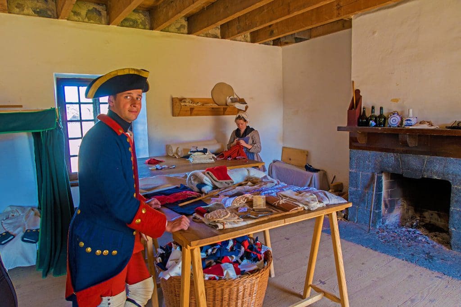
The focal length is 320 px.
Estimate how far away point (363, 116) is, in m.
3.779
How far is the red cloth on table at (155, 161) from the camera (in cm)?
393.4
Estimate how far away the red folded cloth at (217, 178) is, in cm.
228.1
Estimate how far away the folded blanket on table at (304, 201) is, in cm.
187.7
